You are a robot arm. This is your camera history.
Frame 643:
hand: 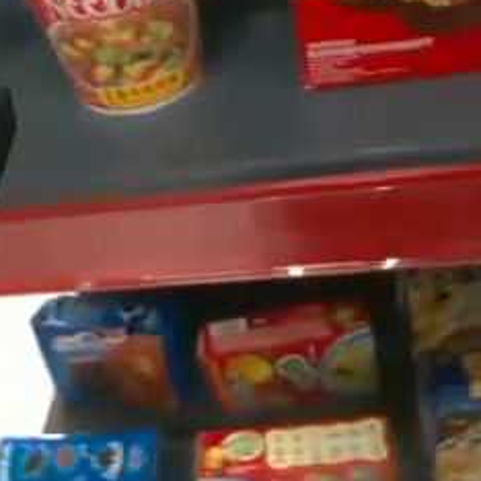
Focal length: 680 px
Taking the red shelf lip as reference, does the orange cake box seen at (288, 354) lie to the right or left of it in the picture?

left

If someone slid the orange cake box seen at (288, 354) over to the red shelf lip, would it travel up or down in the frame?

up

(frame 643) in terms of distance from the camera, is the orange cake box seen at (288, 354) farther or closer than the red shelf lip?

farther

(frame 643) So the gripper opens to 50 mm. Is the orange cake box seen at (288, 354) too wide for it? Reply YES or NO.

YES

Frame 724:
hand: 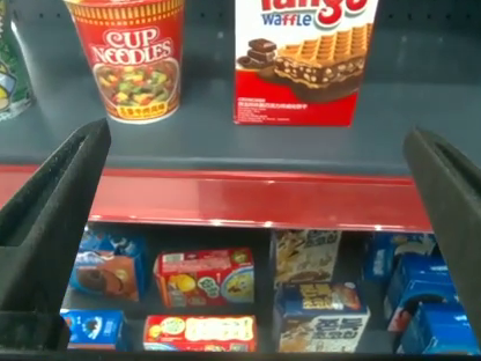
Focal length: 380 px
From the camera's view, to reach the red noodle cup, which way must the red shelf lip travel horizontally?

left

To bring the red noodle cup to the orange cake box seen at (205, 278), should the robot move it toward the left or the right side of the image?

right

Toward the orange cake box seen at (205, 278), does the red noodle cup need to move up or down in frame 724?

down

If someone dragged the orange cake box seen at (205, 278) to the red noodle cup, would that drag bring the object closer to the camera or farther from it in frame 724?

closer

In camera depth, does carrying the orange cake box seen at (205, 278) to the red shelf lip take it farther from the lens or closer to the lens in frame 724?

closer

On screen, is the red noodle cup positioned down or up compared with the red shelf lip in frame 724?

up

